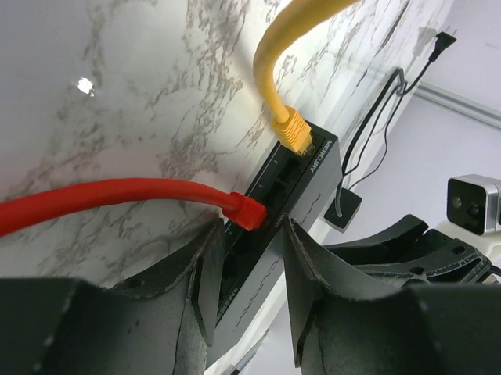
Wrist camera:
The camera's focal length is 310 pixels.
- Distance from the jaw tips to the yellow plug at x=293, y=132 along the approach axis?
A: 2.6cm
B: 5.6cm
- A
- How far to the side of the end effector does the yellow plug at x=293, y=132 lie in centimeters?
- 1.9cm right
- How far must the fingertips go to be at the red plug at x=250, y=212 in centimeters?
- 1.5cm
